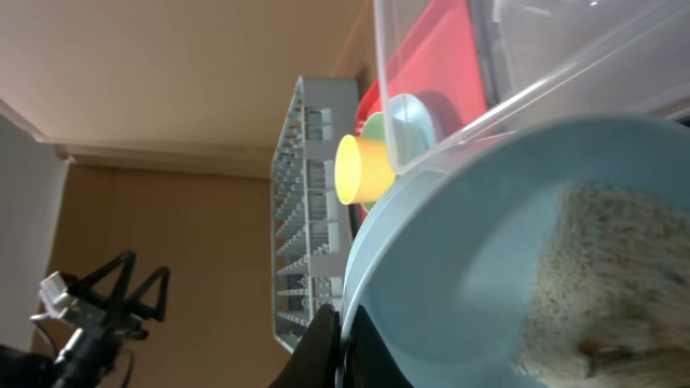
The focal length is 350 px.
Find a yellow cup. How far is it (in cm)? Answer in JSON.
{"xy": [364, 176], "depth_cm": 34.7}
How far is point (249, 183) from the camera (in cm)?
124.5
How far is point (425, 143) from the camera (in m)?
0.367
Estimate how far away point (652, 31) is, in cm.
17.8
